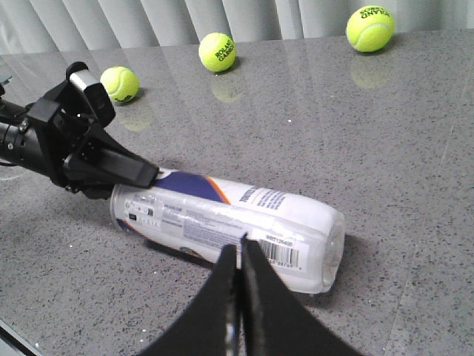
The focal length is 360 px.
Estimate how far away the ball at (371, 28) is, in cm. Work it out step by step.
Actual size ≈ 6.7 cm
Edges: (346, 28), (393, 28)
Size in pixels = 393 - 346 = 47 px
Distance = focal length × actual size / size in pixels = 360 × 6.7 / 47 = 51.3 cm
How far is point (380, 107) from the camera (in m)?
0.463
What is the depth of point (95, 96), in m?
0.360
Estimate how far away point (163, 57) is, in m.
0.828
